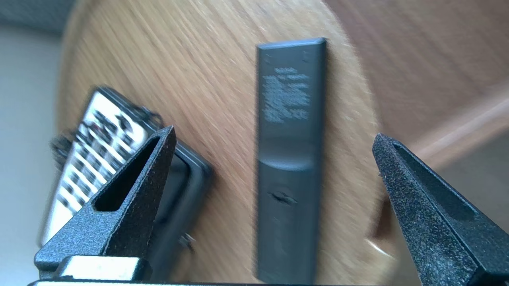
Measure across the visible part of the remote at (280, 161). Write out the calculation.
Physical span ≈ 4.6 cm
Edges: (257, 161), (321, 161)
Span in the image = 321 − 257 = 64 px
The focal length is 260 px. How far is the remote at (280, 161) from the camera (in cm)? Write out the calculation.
Depth = focal length × physical span ÷ span in the image = 260 × 4.6 ÷ 64 = 18.7 cm
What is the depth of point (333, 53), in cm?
18.8
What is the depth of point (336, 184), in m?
0.188
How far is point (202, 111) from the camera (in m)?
0.247
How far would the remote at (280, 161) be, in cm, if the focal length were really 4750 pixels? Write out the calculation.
Depth = focal length × physical span ÷ span in the image = 4750 × 4.6 ÷ 64 = 341.4 cm
